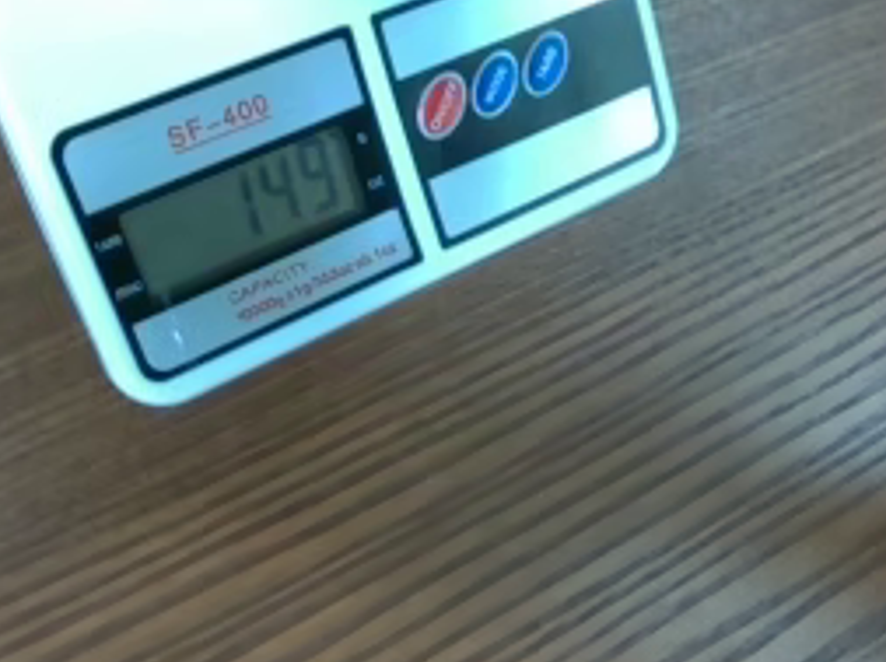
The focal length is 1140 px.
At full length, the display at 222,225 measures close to 0.05 meters.
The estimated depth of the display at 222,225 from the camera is 0.24 meters.
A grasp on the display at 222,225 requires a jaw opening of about 0.02 meters.
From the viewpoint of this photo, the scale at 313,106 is 0.24 meters away.
